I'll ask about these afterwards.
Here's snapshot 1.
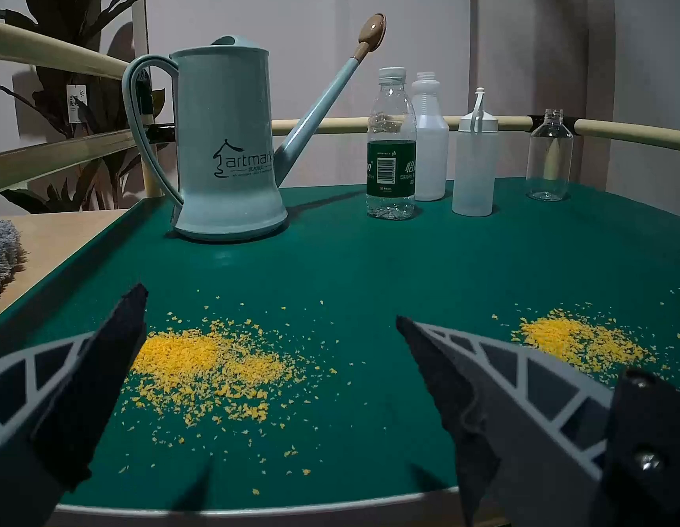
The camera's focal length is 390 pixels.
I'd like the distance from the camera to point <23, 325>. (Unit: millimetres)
about 233 millimeters
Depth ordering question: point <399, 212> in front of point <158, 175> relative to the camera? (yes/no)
no
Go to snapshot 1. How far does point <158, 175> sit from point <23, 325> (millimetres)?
about 211 millimeters
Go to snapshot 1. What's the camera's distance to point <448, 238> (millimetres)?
about 433 millimeters
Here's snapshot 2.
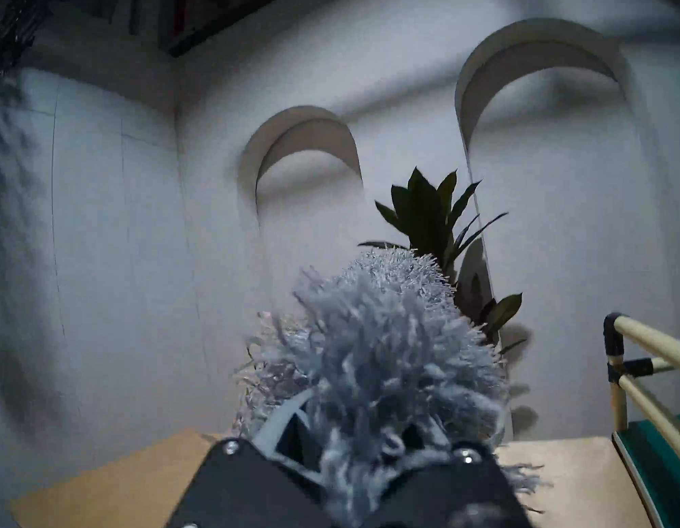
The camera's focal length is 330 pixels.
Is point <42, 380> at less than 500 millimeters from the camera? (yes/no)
no
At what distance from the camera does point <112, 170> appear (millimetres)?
about 1710 millimeters
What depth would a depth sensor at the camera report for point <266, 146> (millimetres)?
about 2071 millimeters
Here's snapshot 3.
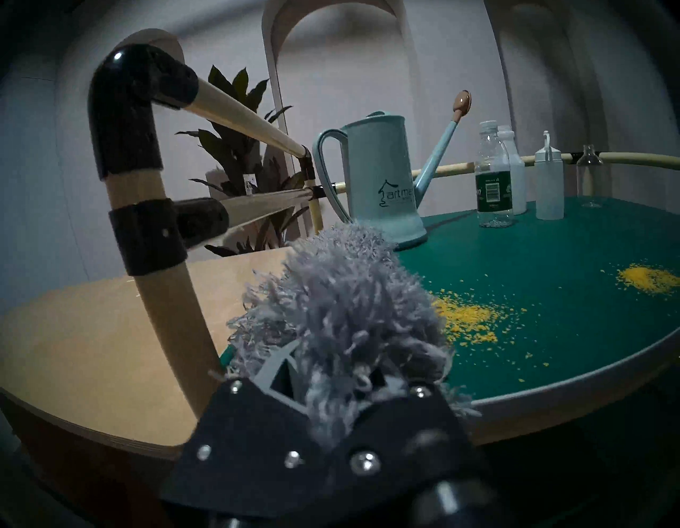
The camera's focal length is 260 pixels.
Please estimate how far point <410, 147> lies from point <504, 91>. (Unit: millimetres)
about 620 millimeters
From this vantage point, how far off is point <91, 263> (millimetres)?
about 1658 millimeters
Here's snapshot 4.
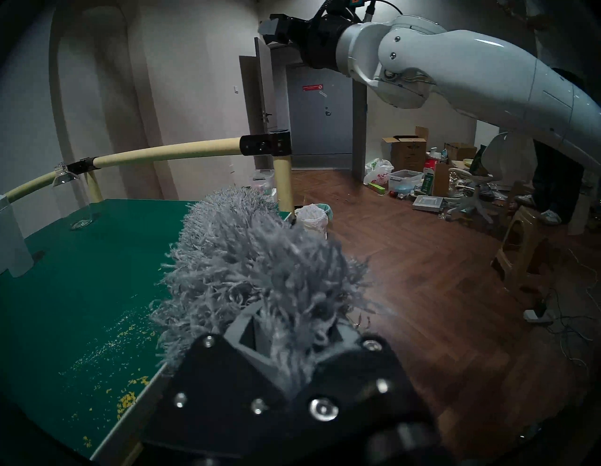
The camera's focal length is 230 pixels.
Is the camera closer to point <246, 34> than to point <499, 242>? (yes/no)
no
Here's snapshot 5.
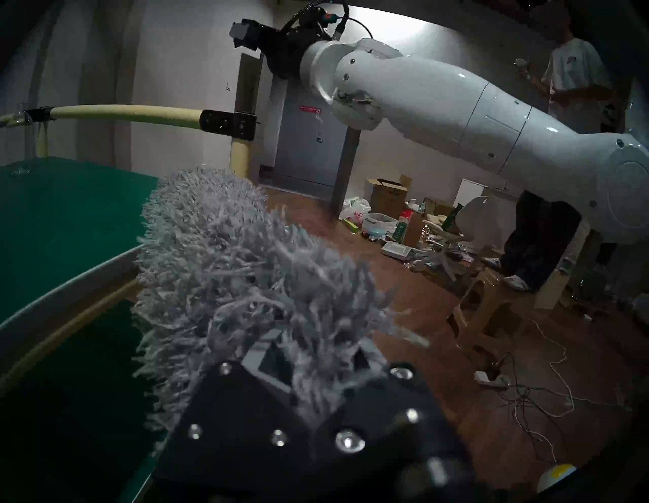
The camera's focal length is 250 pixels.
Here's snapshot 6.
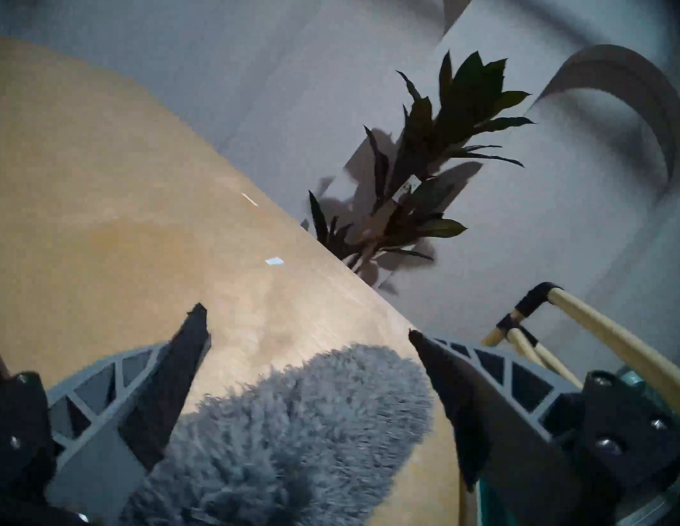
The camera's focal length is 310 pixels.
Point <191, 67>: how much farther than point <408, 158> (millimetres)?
about 422 millimeters
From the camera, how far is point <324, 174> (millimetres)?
about 1668 millimeters
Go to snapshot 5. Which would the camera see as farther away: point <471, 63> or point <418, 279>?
point <471, 63>
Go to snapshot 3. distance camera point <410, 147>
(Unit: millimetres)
about 1530 millimeters
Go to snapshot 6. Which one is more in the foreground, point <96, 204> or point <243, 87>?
point <96, 204>
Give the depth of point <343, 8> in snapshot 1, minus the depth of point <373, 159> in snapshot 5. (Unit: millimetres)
-2367 millimeters
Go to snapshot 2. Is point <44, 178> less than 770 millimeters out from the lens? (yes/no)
no
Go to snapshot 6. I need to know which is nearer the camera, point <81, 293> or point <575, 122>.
point <81, 293>
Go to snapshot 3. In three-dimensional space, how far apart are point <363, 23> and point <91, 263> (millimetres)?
about 2485 millimeters
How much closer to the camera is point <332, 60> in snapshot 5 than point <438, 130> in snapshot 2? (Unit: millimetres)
1174 millimeters
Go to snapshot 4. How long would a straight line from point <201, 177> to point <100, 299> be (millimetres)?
about 2170 millimeters
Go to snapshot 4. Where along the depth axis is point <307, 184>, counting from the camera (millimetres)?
about 3283 millimeters
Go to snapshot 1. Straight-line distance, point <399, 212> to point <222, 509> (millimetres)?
about 403 millimeters
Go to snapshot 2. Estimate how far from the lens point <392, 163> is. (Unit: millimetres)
about 1568 millimeters
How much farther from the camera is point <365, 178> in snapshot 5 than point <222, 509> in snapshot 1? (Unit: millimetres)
3569 millimeters
